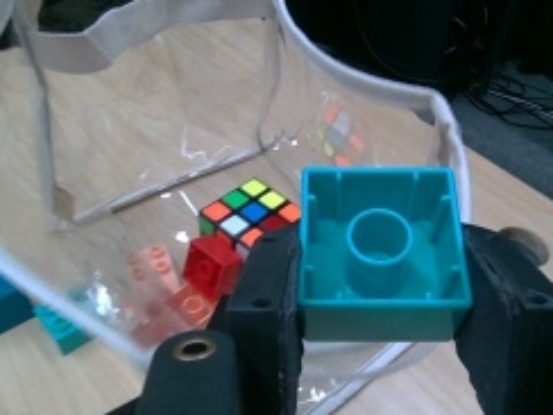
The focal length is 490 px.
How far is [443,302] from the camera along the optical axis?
0.269 feet

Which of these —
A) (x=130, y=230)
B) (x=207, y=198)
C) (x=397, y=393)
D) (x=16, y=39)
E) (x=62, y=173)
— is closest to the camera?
(x=16, y=39)

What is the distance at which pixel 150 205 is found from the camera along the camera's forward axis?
17.04 inches

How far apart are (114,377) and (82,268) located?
96 millimetres

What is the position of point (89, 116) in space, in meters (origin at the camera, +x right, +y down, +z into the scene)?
(-0.119, -0.058, 0.339)

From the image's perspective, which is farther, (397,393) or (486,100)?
(486,100)

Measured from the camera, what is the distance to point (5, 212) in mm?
419

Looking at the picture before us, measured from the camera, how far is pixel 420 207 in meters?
0.103

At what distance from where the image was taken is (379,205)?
105 mm

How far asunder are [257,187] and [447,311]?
29.4cm

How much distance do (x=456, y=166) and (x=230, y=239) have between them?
0.596 feet

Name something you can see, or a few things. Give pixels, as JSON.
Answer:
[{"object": "teal block", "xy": [379, 255]}]

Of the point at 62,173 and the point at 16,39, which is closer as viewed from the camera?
the point at 16,39

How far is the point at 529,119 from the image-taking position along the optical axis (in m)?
1.807

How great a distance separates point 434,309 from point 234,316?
35 mm

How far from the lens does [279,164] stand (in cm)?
47.7

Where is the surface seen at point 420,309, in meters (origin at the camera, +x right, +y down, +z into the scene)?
(0.025, 0.018, 0.083)

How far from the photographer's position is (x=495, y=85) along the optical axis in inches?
77.00
